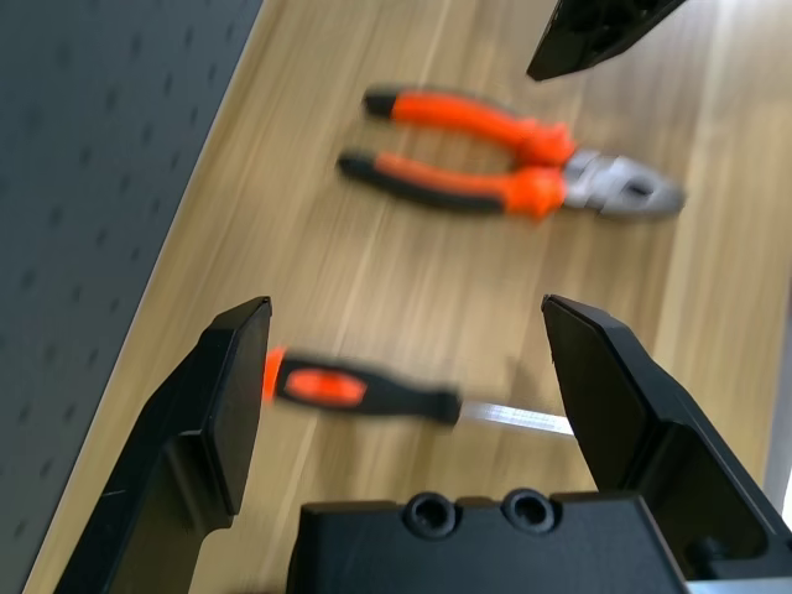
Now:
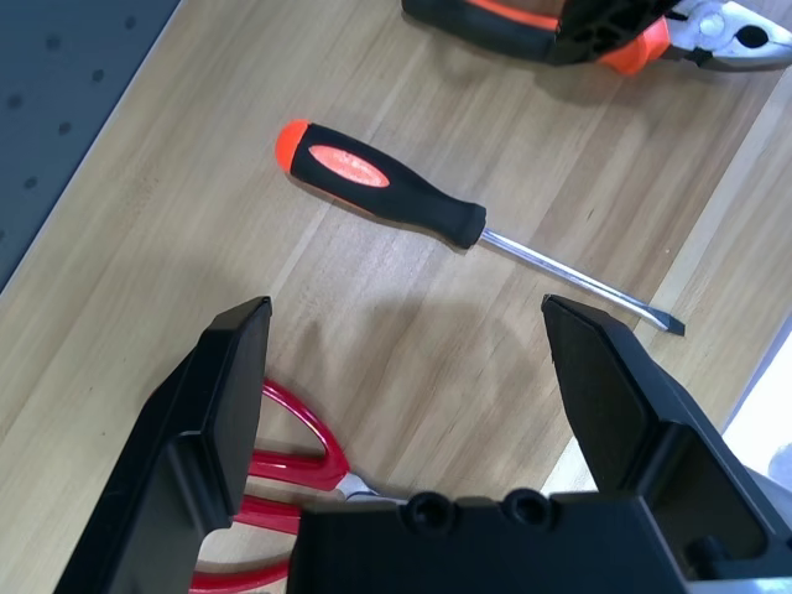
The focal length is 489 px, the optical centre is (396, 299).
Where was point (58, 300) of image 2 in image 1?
hidden
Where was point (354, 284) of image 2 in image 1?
[357, 484]
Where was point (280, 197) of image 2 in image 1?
[270, 417]
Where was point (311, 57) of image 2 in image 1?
[273, 286]
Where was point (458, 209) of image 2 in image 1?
[435, 393]
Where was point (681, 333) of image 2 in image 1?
hidden
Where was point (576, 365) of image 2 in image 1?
on the gripper
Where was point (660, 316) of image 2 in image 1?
hidden
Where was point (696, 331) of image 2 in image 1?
hidden
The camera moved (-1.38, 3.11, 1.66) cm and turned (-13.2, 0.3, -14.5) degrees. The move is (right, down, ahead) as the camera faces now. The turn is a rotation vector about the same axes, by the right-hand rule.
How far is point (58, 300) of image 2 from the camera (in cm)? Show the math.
In image 1: hidden, so can't triangulate
Depth ≈ 21.8 cm
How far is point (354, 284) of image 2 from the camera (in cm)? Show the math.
In image 1: (357, 484)
Lens distortion: small
Corrected for the turn = (357, 484) rotated by (13.2, -0.3, 14.5) degrees = (328, 350)
Parallax in y = 350 − 284 = 66 px
Pixels from centre = 350 − 299 = 51 px
Depth = (focal length × move down − pixels from centre × move ahead) / parallax = (489 × 3.11 − 51 × 1.66) / 66 = (1520.79 − 84.66) / 66 = 1436.13 / 66 = 21.8 cm
